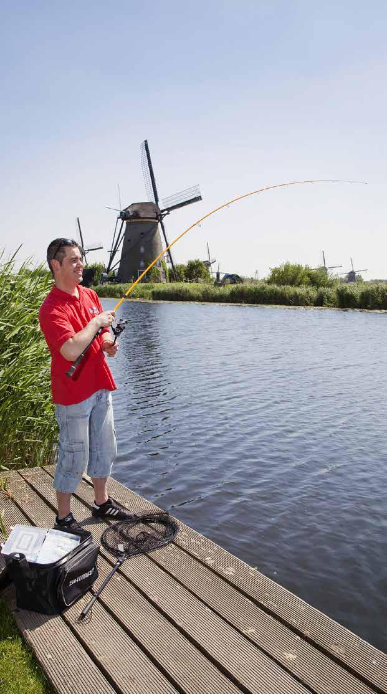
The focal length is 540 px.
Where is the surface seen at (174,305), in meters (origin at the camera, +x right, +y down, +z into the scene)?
(-1.50, -3.22, 41.81)

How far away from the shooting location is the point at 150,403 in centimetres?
1110

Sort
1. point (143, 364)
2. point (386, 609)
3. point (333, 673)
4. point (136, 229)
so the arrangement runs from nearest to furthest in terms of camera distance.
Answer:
point (333, 673)
point (386, 609)
point (143, 364)
point (136, 229)

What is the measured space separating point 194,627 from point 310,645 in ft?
1.91

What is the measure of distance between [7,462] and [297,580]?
111 inches

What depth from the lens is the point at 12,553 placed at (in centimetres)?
292

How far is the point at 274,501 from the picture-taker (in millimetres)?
6145

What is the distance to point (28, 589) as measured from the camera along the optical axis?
2.88 meters

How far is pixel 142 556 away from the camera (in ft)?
11.5

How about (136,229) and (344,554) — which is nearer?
(344,554)

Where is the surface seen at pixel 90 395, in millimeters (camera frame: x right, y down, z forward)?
(-683, 321, 3572)

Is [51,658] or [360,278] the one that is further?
[360,278]

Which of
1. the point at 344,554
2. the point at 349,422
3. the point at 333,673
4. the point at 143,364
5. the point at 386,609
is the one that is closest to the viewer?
the point at 333,673

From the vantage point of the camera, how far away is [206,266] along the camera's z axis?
221ft

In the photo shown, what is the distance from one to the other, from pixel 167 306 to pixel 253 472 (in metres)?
34.8

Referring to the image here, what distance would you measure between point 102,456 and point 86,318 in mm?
985

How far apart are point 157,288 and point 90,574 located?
45.7m

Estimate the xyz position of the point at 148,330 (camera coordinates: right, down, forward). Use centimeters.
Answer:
(-209, -76, 2466)

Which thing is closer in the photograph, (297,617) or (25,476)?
(297,617)

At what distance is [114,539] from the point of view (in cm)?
362

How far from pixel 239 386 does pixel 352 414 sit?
3.11m

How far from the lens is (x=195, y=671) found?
2.47 meters

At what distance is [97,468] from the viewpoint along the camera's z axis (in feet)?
12.6
